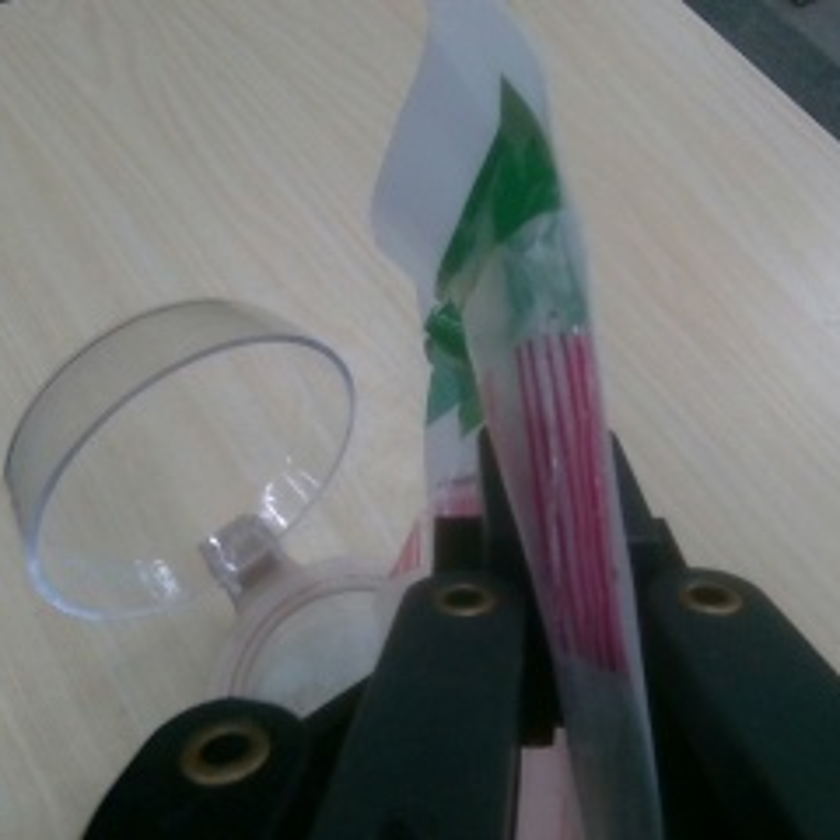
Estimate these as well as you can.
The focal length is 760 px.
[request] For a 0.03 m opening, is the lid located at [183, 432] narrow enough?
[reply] no
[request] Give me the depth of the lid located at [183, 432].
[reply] It's roughly 210 mm from the lens.
